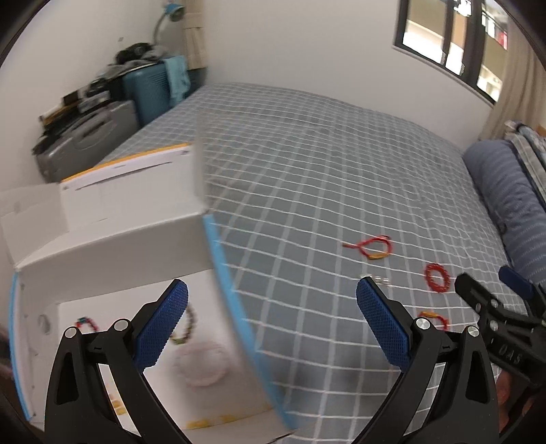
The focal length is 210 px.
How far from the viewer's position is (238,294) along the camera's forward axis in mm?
285

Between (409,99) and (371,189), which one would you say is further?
(409,99)

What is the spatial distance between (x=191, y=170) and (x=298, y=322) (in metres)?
0.35

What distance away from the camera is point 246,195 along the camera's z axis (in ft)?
1.44

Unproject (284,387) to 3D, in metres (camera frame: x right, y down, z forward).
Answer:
(0.016, 0.201, 0.202)

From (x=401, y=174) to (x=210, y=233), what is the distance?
65.2cm

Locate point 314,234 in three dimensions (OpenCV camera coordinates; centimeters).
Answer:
(7.9, 1.8, 37.7)

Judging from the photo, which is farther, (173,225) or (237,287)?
(237,287)

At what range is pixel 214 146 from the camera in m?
0.58

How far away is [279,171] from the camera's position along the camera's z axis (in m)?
0.52

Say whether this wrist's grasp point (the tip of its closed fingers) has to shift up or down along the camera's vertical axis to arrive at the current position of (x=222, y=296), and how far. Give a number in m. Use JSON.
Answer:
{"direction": "down", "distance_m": 0.067}

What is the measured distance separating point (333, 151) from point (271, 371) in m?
0.62

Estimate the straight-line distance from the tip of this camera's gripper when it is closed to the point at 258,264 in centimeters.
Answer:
19.3

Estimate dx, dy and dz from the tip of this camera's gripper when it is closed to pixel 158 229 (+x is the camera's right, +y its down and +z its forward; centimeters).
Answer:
(-12.5, -2.9, 7.8)

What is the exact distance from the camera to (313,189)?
1.560 ft

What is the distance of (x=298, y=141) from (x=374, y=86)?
23.81 inches

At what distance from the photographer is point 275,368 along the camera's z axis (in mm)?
219

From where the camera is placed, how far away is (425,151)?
0.71 m

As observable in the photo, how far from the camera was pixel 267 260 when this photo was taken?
0.33 m

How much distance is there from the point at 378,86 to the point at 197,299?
1.13 meters

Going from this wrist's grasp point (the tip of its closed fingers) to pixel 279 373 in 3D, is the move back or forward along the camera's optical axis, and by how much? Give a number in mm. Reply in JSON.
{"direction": "forward", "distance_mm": 84}

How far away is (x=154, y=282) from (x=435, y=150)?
1132 mm

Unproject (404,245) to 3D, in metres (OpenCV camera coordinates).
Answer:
(0.282, 0.045, 0.378)

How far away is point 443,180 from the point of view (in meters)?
0.61

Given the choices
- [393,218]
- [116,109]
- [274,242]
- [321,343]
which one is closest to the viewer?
[321,343]

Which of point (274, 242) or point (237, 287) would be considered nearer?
point (237, 287)

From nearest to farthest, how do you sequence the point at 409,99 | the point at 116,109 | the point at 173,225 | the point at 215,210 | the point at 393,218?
the point at 173,225
the point at 215,210
the point at 393,218
the point at 116,109
the point at 409,99
